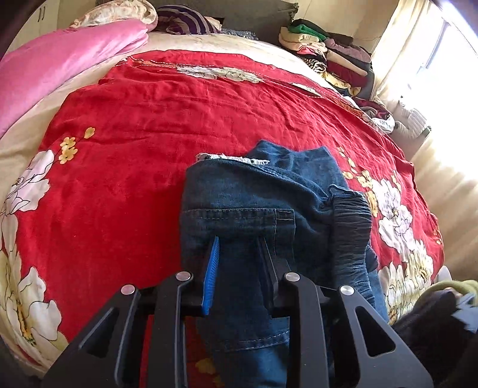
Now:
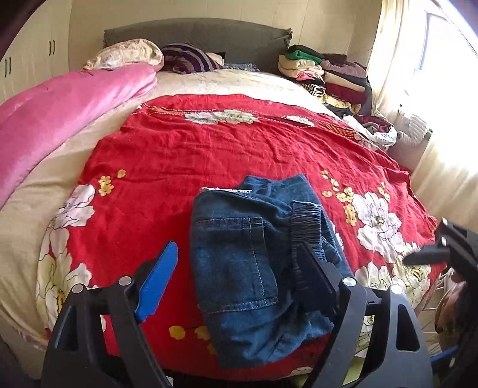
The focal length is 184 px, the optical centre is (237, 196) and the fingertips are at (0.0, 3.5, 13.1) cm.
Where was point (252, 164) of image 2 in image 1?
[261, 126]
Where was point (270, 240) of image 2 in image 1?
[301, 242]
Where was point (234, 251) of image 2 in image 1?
[249, 258]
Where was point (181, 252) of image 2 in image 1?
[167, 250]
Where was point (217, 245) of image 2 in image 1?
[223, 247]
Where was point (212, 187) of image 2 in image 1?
[214, 153]
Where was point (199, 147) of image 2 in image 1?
[194, 101]
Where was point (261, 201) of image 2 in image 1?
[291, 180]
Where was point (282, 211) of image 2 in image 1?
[317, 199]
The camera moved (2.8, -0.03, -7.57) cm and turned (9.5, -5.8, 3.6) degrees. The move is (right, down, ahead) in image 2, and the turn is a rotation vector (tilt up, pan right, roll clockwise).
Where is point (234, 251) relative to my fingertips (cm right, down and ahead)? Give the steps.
Same point in image 1: (249, 258)
Lens distortion: small
Without the rotation = (249, 258) rotated by (-9.5, 5.8, -3.6) degrees = (275, 294)
Disparity in y = 294 - 251 = 43 px
Pixels from centre = 294 - 196 = 98 px
Depth = (focal length · move down - pixels from centre · move ahead) / disparity = (184 · (-0.03) - 98 · (-7.57)) / 43 = (-5.52 - (-741.86)) / 43 = 736.34 / 43 = 17.1 cm
Right of the camera = (x - centre x) · depth / focal length = (234 - 237) · 17.1 / 184 = -0.3 cm
Down from the camera = (y - centre y) · depth / focal length = (251 - 196) · 17.1 / 184 = 5.1 cm
From the fingertips = (right, down, depth) - fingertips = (-0.3, 5.1, 17.1) - (0.0, 3.5, 13.1) = (-0.3, 1.6, 4.0) cm
Would the fingertips close on that exact spot? no
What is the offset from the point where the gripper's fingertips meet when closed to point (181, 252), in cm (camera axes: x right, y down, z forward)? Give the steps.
Same point in image 1: (167, 250)
Lens distortion: small
Without the rotation = (167, 250) rotated by (-9.5, 5.8, -3.6) degrees = (188, 287)
Disparity in y = 287 - 252 = 35 px
Pixels from centre = 287 - 196 = 91 px
Depth = (focal length · move down - pixels from centre · move ahead) / disparity = (184 · (-0.03) - 91 · (-7.57)) / 35 = (-5.52 - (-688.87)) / 35 = 683.35 / 35 = 19.5 cm
Right of the camera ≈ -6.3 cm
Down from the camera ≈ 6.3 cm
From the fingertips = (right, down, depth) - fingertips = (-6.3, 6.3, 19.5) - (0.0, 3.5, 13.1) = (-6.3, 2.8, 6.4) cm
Would the fingertips close on that exact spot? no
